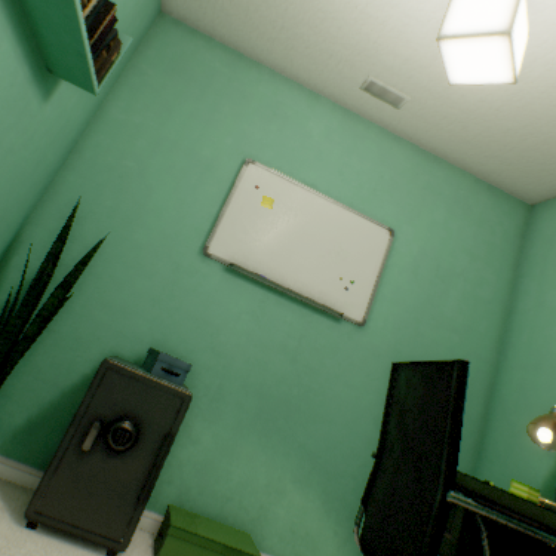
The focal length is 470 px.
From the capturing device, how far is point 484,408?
2886 mm

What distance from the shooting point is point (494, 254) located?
304cm

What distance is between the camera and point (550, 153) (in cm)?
258

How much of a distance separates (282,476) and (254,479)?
144mm

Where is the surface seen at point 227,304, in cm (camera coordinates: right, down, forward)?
(-27, 12, 258)

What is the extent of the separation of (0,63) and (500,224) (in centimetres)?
289

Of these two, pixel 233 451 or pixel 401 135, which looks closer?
pixel 233 451

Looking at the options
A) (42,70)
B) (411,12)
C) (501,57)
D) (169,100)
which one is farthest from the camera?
(169,100)

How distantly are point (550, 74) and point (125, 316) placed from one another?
2353 millimetres

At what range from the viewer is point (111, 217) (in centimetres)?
248

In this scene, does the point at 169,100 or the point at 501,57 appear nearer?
the point at 501,57

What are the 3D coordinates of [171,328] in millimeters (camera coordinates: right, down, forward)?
(-541, 236, 2498)

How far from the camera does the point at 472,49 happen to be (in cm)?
127

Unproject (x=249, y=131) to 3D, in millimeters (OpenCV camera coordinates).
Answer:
(-166, -885, 2729)

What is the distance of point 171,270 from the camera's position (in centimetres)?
253

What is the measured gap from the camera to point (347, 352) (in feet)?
8.92

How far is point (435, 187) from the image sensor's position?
118 inches

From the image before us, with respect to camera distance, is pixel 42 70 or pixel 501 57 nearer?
pixel 501 57

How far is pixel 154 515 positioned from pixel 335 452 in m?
0.92

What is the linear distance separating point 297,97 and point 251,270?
114cm

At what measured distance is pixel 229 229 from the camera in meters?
2.61

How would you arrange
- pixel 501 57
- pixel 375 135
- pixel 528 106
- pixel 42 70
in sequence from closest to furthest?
pixel 501 57 < pixel 42 70 < pixel 528 106 < pixel 375 135

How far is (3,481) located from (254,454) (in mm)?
1107
